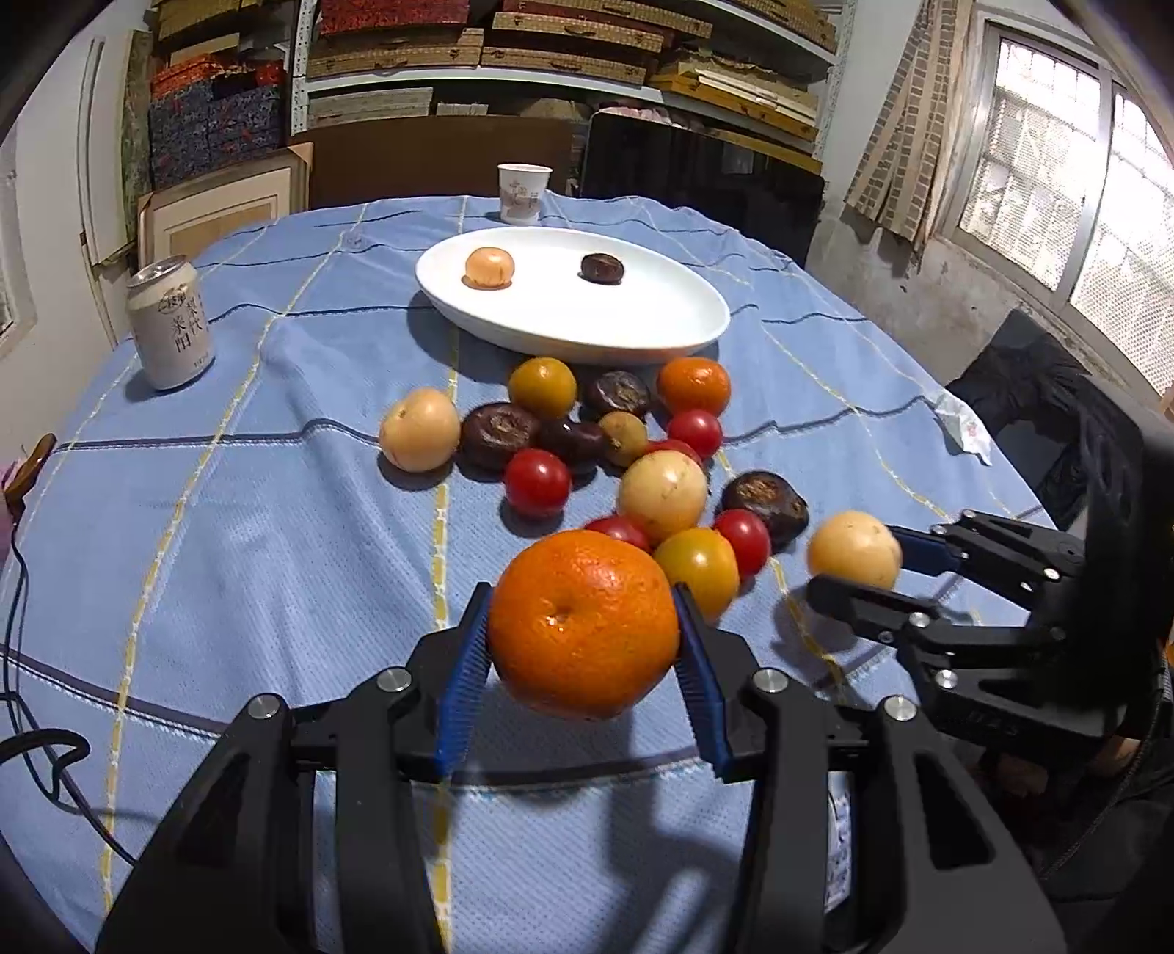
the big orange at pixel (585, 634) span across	0.04 m.
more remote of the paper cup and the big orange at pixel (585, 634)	The paper cup.
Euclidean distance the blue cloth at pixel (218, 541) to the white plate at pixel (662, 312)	0.37 m.
